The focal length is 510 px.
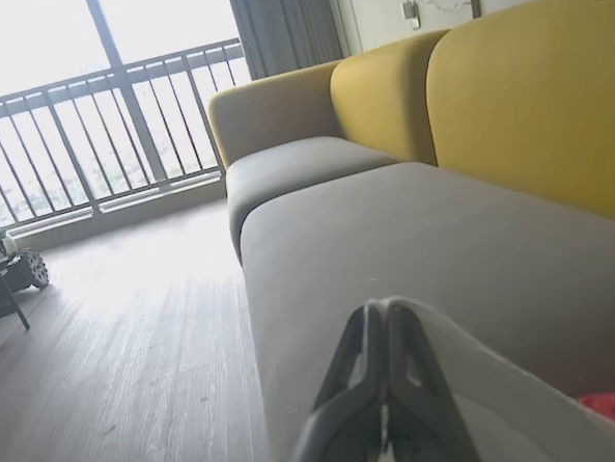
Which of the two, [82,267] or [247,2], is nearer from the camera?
[82,267]

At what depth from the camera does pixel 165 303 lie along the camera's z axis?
1.977m

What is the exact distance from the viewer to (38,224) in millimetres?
3698

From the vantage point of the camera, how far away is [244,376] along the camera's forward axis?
1.318 metres

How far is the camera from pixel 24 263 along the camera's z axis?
262.3 cm

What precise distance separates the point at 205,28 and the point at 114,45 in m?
0.593

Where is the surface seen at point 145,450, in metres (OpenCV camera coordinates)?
(-0.357, 0.486, 1.135)

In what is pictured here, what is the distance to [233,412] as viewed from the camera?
1175 mm

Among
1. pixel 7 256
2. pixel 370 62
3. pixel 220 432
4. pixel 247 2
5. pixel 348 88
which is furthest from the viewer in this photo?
pixel 247 2

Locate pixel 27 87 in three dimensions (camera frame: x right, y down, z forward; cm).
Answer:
(-178.2, -91.1, 358.1)

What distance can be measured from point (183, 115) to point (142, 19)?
0.638 metres

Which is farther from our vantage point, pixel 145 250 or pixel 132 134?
pixel 132 134

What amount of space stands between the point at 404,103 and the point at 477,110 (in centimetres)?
47.3

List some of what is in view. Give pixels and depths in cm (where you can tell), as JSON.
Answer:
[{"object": "balcony window", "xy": [48, 36]}, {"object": "grey sofa seat", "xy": [504, 255], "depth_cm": 65.0}]

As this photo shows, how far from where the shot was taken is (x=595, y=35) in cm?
73.7

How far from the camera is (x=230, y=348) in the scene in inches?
58.70

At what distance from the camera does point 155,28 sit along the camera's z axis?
3.598 meters

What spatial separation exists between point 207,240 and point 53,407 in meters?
1.362
